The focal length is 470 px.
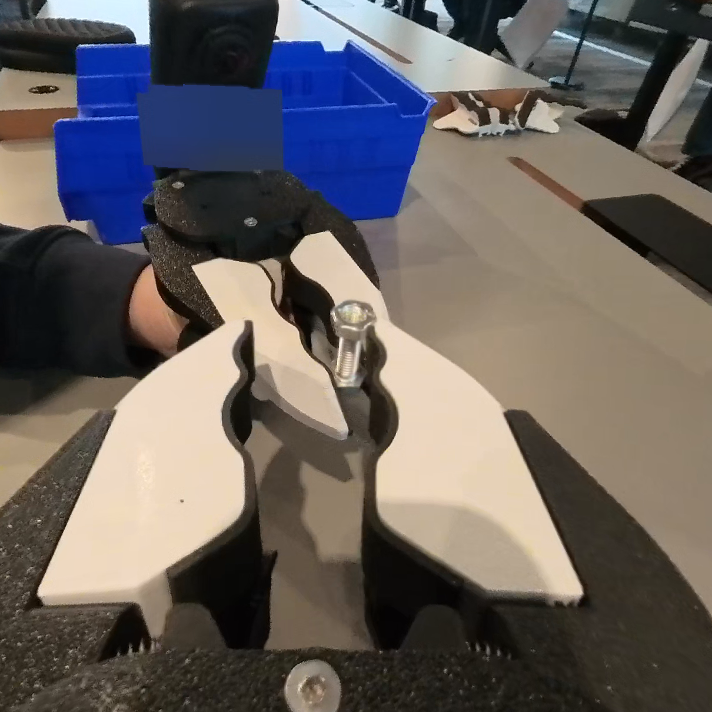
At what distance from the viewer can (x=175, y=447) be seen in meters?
0.080

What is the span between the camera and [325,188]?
408 mm

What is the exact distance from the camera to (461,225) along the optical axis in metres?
0.459

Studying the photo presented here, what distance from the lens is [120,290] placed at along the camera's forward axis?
0.834ft

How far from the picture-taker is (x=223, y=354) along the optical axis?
0.106 meters

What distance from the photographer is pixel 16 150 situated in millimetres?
496

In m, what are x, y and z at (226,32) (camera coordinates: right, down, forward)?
(-0.047, -0.115, 0.167)

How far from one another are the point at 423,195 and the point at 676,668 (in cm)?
48.8

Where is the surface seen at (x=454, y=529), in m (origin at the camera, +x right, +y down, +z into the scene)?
(0.014, 0.025, 0.070)

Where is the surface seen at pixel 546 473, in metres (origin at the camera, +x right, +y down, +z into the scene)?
(0.031, 0.019, 0.081)

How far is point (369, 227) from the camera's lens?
1.447 ft

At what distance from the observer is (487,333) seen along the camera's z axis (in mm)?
344

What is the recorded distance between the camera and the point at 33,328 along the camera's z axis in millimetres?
256
